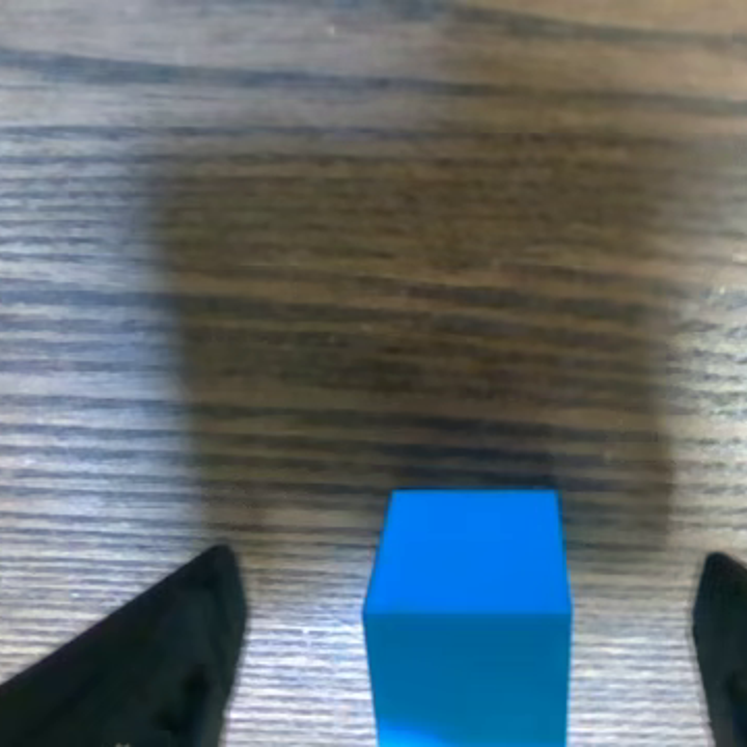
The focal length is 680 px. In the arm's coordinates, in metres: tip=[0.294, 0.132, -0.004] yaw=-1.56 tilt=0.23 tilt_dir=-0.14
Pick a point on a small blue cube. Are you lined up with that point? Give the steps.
Small blue cube: pixel (469, 604)
Where the gripper would land: (470, 581)
Offset right in the picture ≈ 0.001 m
Offset up in the picture ≈ 0.008 m, after correcting for the viewing angle (in raw pixels, the point is below the landing spot)
Picture right, in the arm's axes = (cos(yaw), sin(yaw)) = (cos(-1.56), sin(-1.56)) = (0.011, -1.000)
Picture up, in the arm's axes = (-sin(yaw), cos(yaw)) = (1.000, 0.011)
Move = offset right · picture right + offset up · picture up = 0.001 · (0.011, -1.000) + 0.008 · (1.000, 0.011) = (0.008, -0.001) m
Target = tip + move = (0.294, 0.132) + (0.008, -0.001) = (0.302, 0.131) m
Distance to move = √(0.008² + (-0.001)²) = 0.008 m
Lined up (within 0.02 m)? 0.008 < 0.02, so yes
